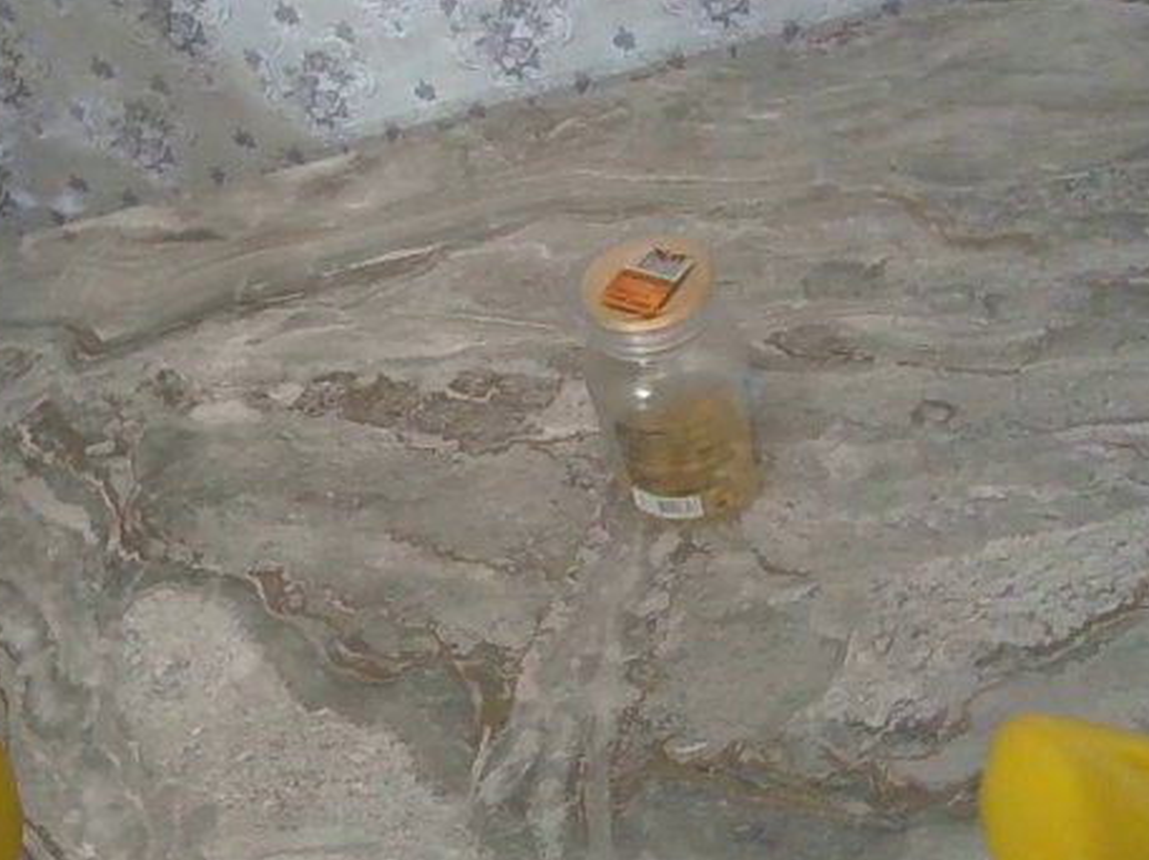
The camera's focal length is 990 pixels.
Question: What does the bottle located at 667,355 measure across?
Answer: ~47mm

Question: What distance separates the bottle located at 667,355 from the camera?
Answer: ~277mm

